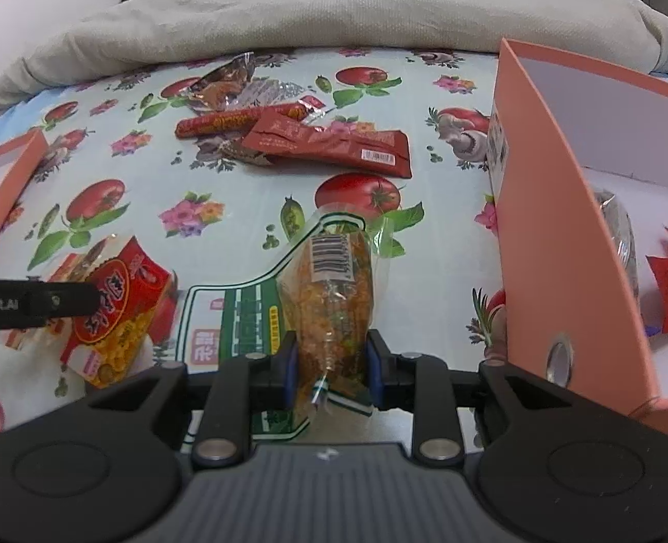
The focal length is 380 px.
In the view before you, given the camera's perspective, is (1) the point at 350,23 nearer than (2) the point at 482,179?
No

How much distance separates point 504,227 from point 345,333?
6.85 inches

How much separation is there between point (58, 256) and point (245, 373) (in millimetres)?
286

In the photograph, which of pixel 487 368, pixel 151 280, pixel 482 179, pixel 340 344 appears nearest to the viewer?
pixel 487 368

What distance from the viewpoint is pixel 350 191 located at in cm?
30.3

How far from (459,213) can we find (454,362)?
0.421 feet

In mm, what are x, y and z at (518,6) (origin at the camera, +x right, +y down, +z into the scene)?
(314, -438, 471)

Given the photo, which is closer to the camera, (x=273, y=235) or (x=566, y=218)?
(x=566, y=218)

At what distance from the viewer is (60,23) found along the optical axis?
38.27 inches

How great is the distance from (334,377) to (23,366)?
24.2 cm

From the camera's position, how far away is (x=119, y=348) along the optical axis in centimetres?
18.9

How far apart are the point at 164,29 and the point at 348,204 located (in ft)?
1.65

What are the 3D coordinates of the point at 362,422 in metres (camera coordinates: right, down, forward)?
(0.014, 0.078, 0.185)

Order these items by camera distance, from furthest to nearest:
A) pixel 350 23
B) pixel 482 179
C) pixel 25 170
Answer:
pixel 350 23 → pixel 25 170 → pixel 482 179

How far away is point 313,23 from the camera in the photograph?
1.610ft

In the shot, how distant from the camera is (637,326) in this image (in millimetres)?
75

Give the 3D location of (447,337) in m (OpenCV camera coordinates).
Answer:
(0.066, 0.039, 0.214)

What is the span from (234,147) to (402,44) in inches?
13.79

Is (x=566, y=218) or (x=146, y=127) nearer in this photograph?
(x=566, y=218)

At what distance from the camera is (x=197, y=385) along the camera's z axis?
0.292 ft

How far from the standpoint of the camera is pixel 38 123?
0.47 m

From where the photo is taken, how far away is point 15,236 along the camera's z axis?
292 mm

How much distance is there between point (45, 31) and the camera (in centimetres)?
90.9
